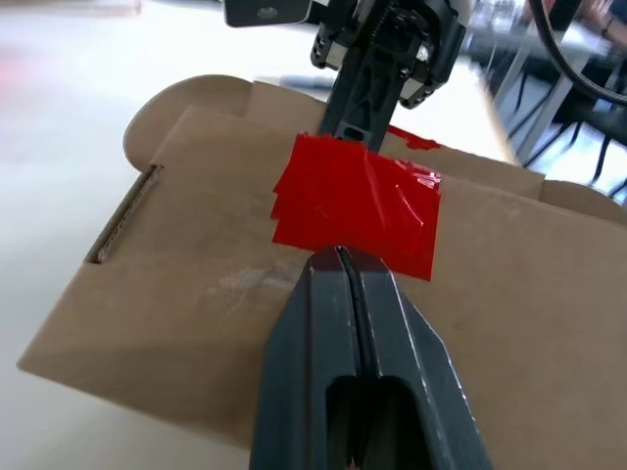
<question>What's the camera depth reading for the surface at (446, 255) (centimeters)? No need to be exact.</question>
<answer>11cm</answer>
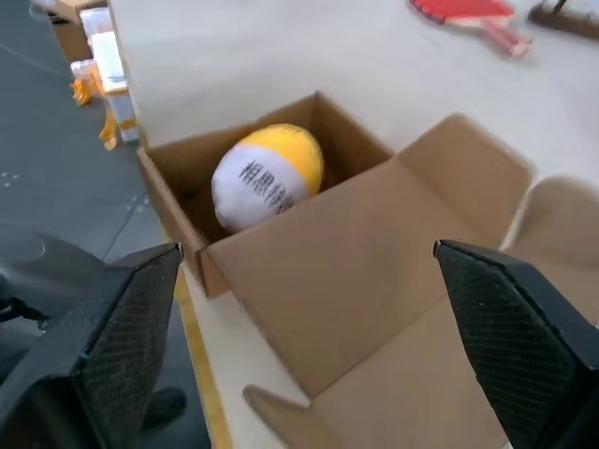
<question>What's the camera depth reading for the surface at (246, 195) (centimeters)? No need to be exact.</question>
<answer>22cm</answer>
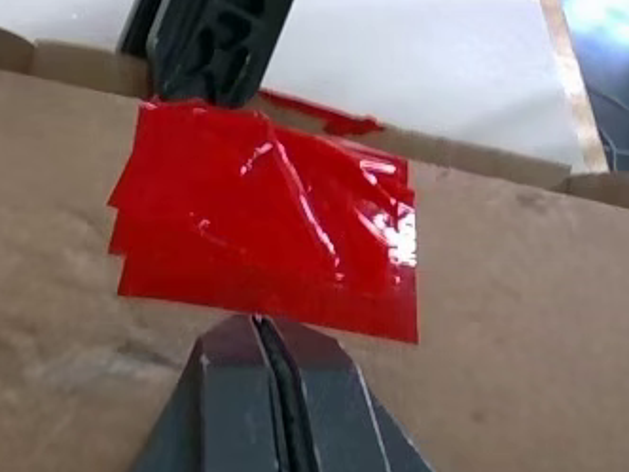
<question>What's the camera depth reading for the surface at (230, 336) (centimeters)? No need to be exact.</question>
<answer>8cm</answer>
